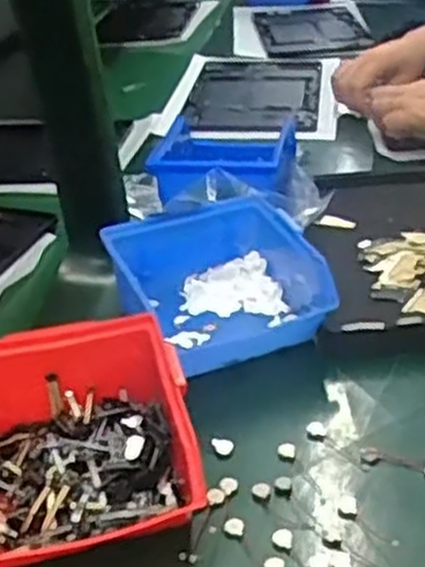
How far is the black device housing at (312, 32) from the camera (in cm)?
122.7
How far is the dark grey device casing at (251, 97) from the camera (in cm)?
99.4
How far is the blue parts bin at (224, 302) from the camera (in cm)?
57.0
